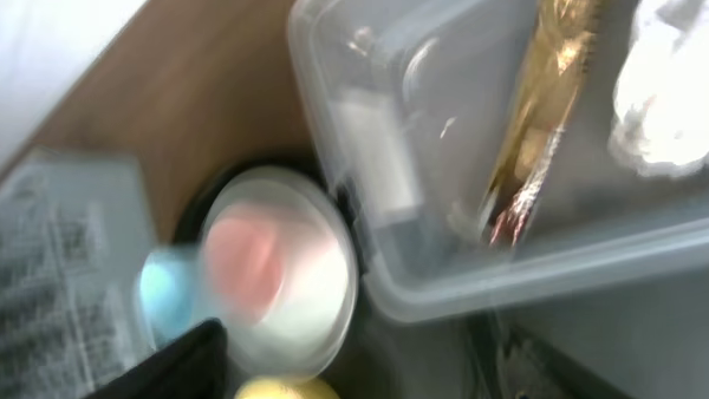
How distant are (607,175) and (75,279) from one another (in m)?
0.492

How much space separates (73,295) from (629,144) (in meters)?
0.503

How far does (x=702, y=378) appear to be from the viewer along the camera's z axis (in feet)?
0.701

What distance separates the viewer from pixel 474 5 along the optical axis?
10.66 inches

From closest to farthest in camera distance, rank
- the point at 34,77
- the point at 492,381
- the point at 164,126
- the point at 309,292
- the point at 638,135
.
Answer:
the point at 638,135, the point at 492,381, the point at 309,292, the point at 164,126, the point at 34,77

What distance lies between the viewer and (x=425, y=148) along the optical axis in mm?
291

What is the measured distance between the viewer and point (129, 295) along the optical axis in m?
0.439

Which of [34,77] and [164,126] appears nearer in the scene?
[164,126]

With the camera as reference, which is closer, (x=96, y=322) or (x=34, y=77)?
(x=96, y=322)

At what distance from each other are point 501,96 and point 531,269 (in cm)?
14.3

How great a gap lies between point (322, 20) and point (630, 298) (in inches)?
9.83

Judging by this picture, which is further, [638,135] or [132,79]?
[132,79]

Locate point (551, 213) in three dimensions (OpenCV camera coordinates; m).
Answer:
(0.128, 0.009, 0.246)

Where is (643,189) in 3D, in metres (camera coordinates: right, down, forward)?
(0.166, -0.006, 0.215)

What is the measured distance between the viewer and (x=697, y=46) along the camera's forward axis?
0.581 ft

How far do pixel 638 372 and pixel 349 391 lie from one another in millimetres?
219

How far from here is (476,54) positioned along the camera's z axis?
0.272 m

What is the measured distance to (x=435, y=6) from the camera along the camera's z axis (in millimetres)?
271

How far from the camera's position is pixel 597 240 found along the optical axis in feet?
0.756

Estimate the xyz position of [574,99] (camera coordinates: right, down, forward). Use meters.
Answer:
(0.132, -0.060, 0.226)

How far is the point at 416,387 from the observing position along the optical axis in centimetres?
30.5

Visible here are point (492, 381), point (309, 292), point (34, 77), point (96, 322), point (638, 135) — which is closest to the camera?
point (638, 135)

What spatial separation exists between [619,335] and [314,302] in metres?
0.234
